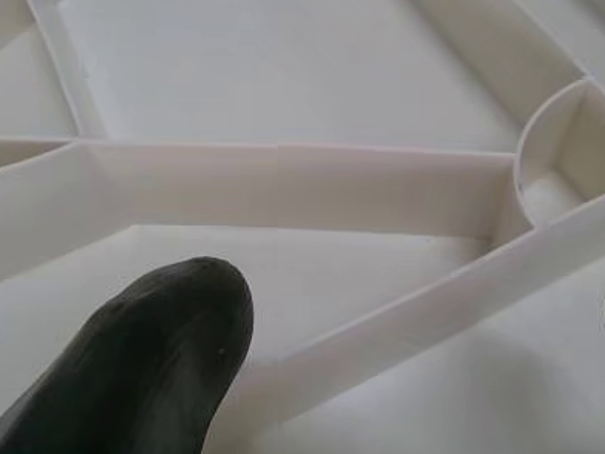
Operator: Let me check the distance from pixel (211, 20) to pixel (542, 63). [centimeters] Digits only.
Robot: 10.7
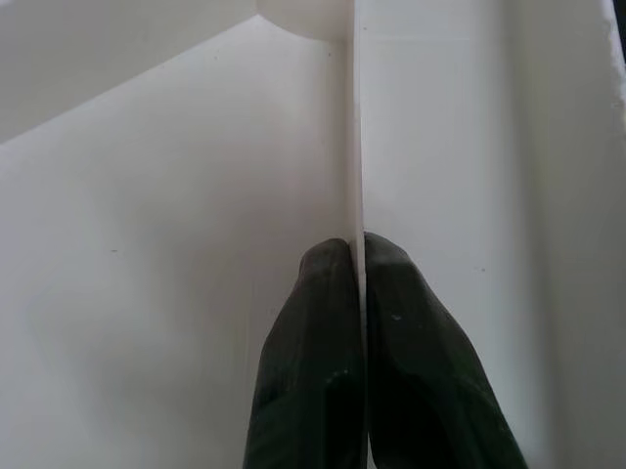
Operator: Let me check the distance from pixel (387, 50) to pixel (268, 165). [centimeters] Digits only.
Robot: 5.4
